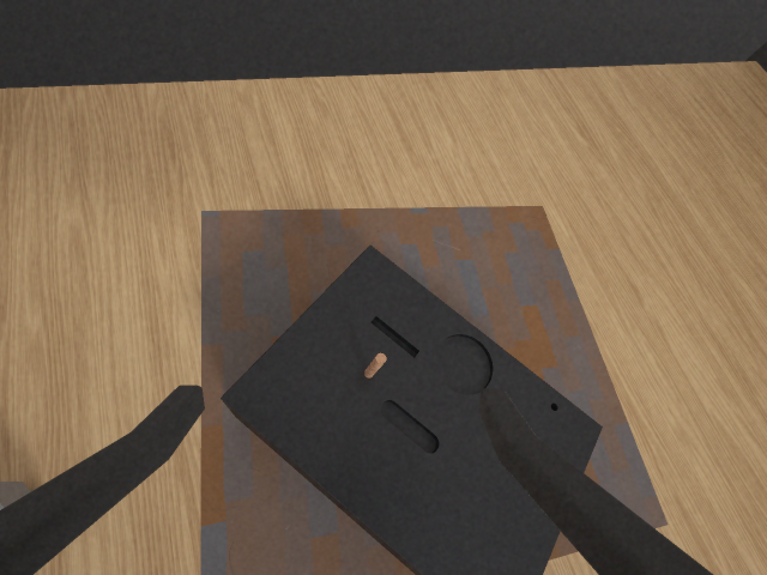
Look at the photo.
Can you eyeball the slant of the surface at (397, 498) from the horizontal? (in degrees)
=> 0
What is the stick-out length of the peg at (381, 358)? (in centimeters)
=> 3
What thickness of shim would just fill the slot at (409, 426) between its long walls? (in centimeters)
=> 1
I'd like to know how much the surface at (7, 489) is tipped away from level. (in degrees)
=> 90
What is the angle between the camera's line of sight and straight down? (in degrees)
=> 28
